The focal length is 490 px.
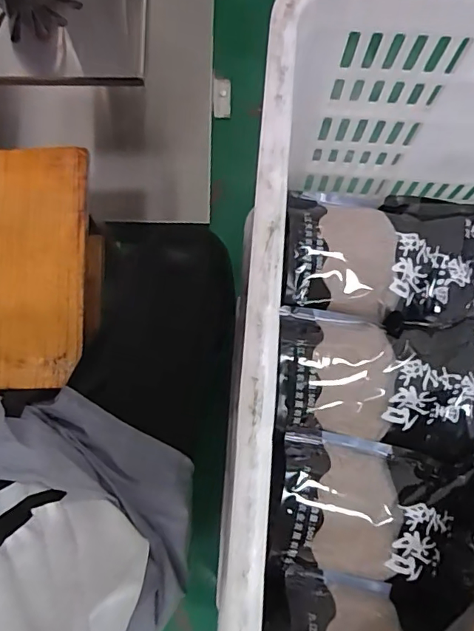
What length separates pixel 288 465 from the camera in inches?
16.97

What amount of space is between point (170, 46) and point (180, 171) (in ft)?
1.103

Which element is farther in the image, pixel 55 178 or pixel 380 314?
pixel 55 178

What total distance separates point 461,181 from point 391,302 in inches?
6.19

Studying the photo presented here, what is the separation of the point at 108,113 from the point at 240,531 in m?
0.943

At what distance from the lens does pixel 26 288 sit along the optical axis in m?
0.582

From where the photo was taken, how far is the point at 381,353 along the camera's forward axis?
45.4 cm

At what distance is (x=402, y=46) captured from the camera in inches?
14.73

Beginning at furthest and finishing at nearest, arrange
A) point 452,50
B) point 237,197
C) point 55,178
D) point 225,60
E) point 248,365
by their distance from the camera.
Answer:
point 225,60 > point 237,197 > point 55,178 > point 452,50 > point 248,365

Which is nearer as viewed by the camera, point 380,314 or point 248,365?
point 248,365

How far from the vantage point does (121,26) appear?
793 mm

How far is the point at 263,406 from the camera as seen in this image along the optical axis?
253 mm

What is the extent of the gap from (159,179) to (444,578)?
781 mm

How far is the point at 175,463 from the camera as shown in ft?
1.620

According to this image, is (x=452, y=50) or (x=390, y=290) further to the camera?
(x=390, y=290)

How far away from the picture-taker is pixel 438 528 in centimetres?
44.3

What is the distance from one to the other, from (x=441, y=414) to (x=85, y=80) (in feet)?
1.778

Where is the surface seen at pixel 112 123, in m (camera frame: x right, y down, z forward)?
(-0.251, -0.383, 0.987)

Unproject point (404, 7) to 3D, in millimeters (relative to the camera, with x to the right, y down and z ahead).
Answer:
(110, -203, 343)

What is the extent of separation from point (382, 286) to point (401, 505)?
0.663 feet

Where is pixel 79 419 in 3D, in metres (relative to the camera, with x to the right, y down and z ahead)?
(-0.159, 0.105, 0.481)

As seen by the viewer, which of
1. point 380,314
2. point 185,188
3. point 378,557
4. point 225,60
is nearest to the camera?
point 378,557

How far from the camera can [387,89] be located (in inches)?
16.57
